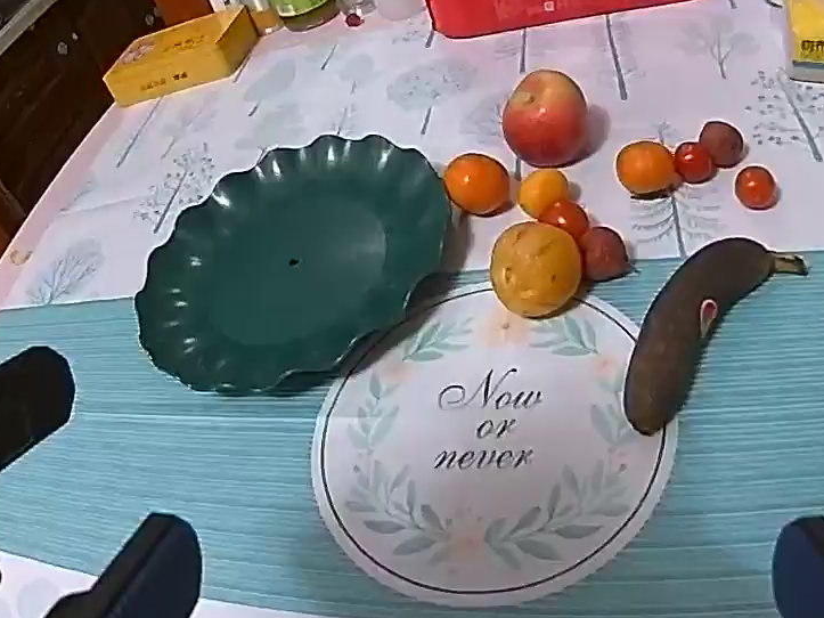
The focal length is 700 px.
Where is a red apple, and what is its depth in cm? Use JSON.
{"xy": [544, 116], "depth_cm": 47.3}
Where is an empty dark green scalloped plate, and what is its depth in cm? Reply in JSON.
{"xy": [210, 319], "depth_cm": 47.2}
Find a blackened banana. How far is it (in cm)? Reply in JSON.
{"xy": [683, 332], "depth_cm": 36.0}
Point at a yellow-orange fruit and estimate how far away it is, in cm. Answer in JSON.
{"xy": [538, 270], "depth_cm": 39.0}
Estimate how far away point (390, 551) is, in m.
0.343
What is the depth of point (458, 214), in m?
0.493
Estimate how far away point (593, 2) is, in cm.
63.4
